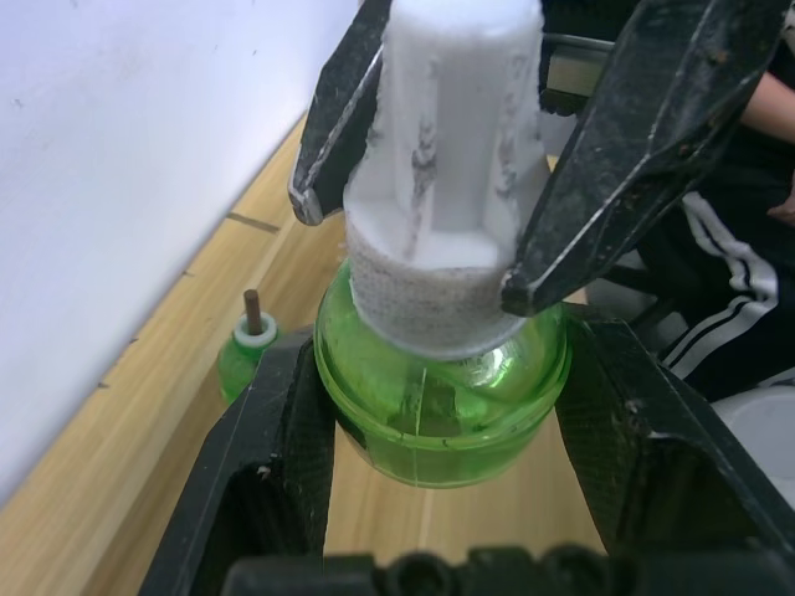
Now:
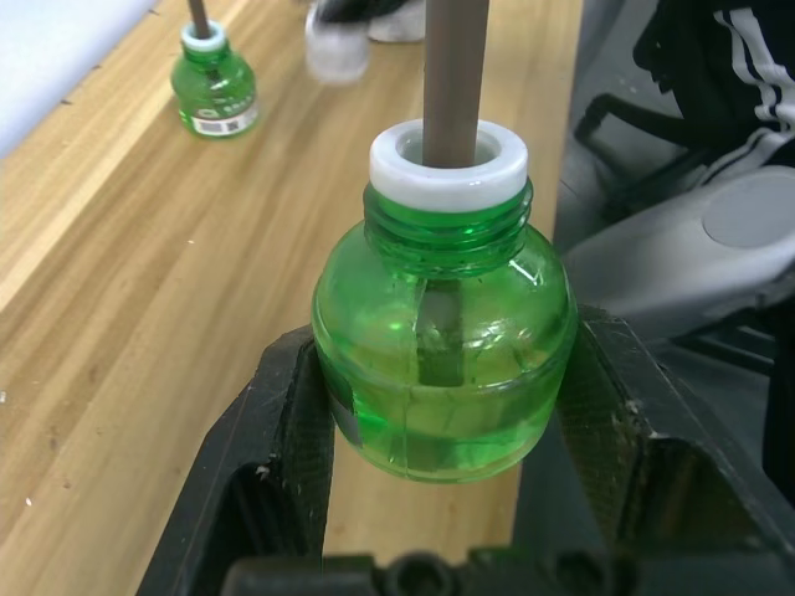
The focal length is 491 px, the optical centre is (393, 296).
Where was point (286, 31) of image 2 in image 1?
[318, 289]
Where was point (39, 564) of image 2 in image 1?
out of view
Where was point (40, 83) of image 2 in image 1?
[80, 374]
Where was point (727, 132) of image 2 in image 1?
[705, 297]
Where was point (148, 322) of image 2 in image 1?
out of view
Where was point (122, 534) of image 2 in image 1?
out of view
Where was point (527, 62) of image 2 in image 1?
hidden
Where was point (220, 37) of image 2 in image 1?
[272, 331]
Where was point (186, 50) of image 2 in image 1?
[238, 344]
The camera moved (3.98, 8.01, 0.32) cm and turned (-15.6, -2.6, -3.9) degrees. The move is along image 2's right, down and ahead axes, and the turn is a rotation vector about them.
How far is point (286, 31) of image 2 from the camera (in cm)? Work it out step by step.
Same point in image 1: (318, 289)
Lens distortion: small
Corrected for the turn = (318, 289) rotated by (15.6, 2.6, 3.9) degrees = (343, 147)
Disparity in y = 147 - 31 = 116 px
Pixels from centre = 147 - 296 = -149 px
Depth = (focal length * move down - pixels from centre * move ahead) / disparity = (491 * 8.01 - (-149) * 0.32) / 116 = (3932.91 - (-47.68)) / 116 = 3980.59 / 116 = 34.3 cm
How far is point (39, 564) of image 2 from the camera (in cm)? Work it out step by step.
Same point in image 1: out of view, so can't triangulate
Depth: about 16.8 cm
